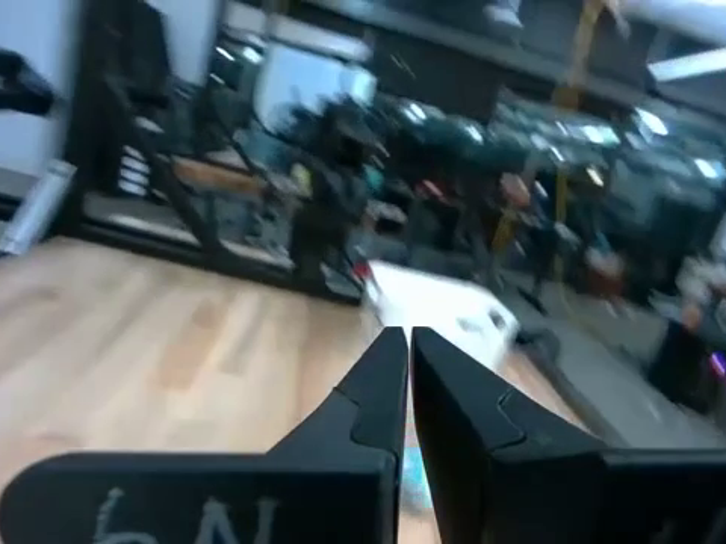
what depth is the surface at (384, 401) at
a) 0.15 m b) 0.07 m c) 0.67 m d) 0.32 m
b) 0.07 m
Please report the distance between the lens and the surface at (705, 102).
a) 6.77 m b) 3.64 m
b) 3.64 m
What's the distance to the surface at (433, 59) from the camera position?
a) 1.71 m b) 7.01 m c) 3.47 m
c) 3.47 m
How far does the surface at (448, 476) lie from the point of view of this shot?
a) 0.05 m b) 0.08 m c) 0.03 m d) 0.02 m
b) 0.08 m
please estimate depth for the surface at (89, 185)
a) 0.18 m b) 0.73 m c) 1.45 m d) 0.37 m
b) 0.73 m
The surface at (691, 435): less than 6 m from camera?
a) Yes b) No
a) Yes
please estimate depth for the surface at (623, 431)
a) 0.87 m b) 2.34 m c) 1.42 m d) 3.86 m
b) 2.34 m
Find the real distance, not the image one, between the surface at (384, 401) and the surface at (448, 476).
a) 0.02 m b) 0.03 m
a) 0.02 m
